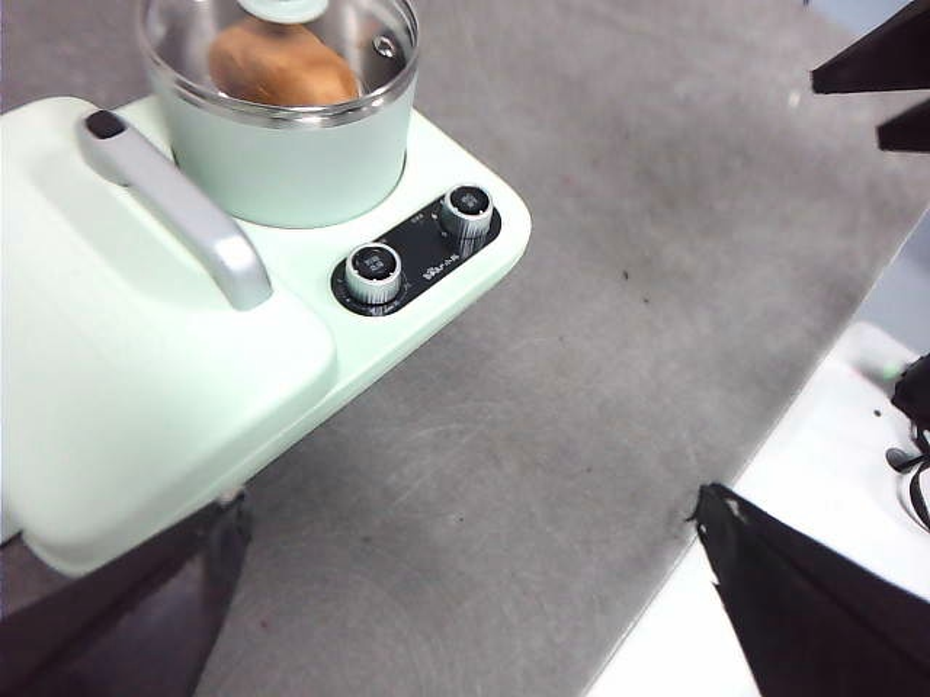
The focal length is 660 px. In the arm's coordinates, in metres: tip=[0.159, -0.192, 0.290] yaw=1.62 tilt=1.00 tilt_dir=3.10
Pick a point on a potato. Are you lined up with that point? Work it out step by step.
Potato: at (284, 66)
Where the gripper would land, going straight down: below the picture
Error right in the picture: about -0.094 m
Error up in the picture: about 0.305 m
Picture right, in the arm's axes = (cos(yaw), sin(yaw)) = (cos(1.62), sin(1.62)) = (-0.049, 0.999)
Picture up, in the arm's axes = (-sin(yaw), cos(yaw)) = (-0.999, -0.049)
Move = error right * picture right + error up * picture up = -0.094 * (-0.049, 0.999) + 0.305 * (-0.999, -0.049) = (-0.300, -0.109) m
New position = tip + move = (0.159, -0.192) + (-0.300, -0.109) = (-0.141, -0.301) m
Distance to move = sqrt((-0.300)^2 + (-0.109)^2) = 0.319 m
Lined up (within 0.02 m)? 0.319 >= 0.02, so no
